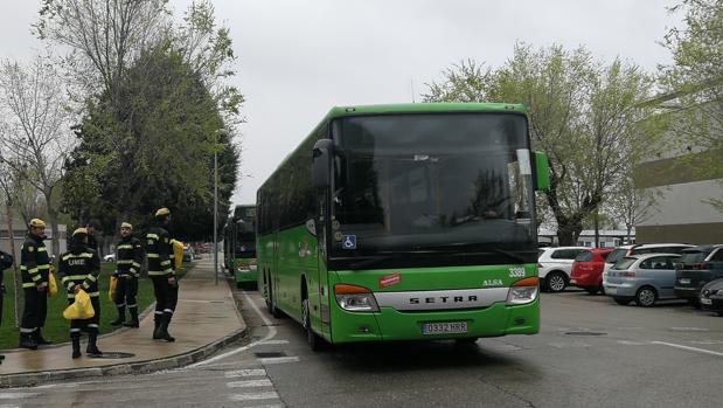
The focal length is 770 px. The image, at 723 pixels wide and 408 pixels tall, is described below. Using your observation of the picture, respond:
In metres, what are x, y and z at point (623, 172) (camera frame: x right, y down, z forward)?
(12.49, -1.50, 36.69)

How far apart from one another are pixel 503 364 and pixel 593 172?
94.0 ft

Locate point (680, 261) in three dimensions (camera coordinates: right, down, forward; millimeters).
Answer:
(8166, 1466, 19688)

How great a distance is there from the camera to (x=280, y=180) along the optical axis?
1488cm

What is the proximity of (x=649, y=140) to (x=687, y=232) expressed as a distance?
8098 millimetres

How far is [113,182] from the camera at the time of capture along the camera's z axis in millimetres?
35969

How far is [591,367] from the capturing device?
30.4ft

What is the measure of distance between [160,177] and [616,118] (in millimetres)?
21225

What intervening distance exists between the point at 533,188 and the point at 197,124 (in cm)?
2593

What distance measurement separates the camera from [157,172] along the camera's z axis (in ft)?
110

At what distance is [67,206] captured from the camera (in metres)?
40.2

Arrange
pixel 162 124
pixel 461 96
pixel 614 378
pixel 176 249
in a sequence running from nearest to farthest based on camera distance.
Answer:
pixel 614 378
pixel 176 249
pixel 162 124
pixel 461 96

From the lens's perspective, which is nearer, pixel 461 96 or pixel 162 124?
pixel 162 124

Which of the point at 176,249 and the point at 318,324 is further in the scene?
the point at 176,249

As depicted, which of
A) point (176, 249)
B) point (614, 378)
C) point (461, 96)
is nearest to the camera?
point (614, 378)

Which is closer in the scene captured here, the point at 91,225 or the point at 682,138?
the point at 91,225

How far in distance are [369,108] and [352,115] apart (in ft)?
0.78

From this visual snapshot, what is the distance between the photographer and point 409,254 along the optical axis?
885 cm

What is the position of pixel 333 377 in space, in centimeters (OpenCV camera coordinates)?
(-33, 206, 914)

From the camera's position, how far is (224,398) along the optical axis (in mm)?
8141

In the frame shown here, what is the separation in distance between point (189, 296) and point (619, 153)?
70.8 ft

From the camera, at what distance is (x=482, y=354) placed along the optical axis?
1052 centimetres

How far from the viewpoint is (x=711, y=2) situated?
2267 cm
